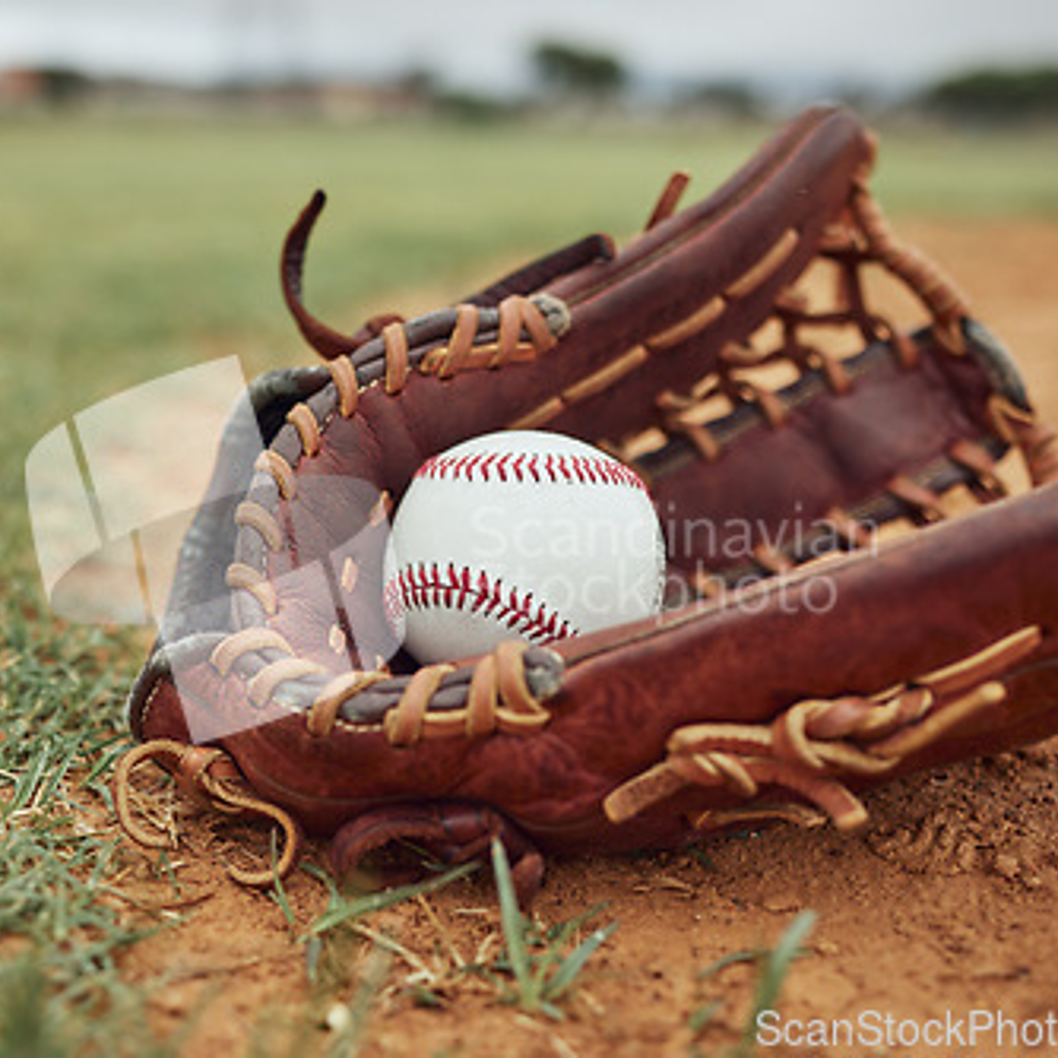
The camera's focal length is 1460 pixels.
The width across the baseball at column 521, row 546 works out to 73 millimeters.
